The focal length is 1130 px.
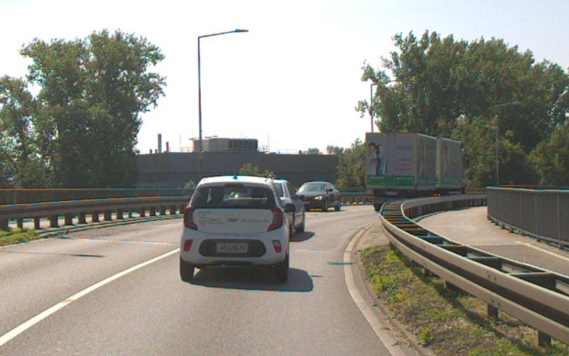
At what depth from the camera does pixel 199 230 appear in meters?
15.9

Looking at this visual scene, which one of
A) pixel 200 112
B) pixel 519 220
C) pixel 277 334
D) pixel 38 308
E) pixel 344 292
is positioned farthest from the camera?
pixel 200 112

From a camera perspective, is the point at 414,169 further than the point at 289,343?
Yes

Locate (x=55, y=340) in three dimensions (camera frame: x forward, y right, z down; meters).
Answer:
(9.94, -2.04, 1.39)

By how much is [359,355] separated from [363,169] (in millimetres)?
45525

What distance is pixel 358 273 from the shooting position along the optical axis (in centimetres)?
1764

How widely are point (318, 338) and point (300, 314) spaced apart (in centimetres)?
182

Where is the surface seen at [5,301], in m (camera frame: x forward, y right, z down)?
(12.85, -3.23, 1.37)

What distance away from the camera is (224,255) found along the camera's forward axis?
15.8 meters

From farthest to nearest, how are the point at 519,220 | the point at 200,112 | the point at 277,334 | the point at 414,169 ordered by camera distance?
the point at 200,112 → the point at 414,169 → the point at 519,220 → the point at 277,334

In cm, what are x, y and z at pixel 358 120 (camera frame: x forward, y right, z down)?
(5469, 352, -264)

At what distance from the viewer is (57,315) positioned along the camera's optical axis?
456 inches

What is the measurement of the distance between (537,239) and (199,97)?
3733 centimetres

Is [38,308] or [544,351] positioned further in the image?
[38,308]

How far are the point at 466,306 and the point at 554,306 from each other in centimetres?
333

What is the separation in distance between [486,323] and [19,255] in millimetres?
11864

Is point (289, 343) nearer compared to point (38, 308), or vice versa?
point (289, 343)

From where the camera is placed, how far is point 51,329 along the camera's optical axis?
1067 centimetres

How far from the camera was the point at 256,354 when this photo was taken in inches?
371

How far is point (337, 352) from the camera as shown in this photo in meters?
9.67

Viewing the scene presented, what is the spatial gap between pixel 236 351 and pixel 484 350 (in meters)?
2.14

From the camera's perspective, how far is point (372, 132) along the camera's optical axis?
54678 mm

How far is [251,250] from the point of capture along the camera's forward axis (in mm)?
15735
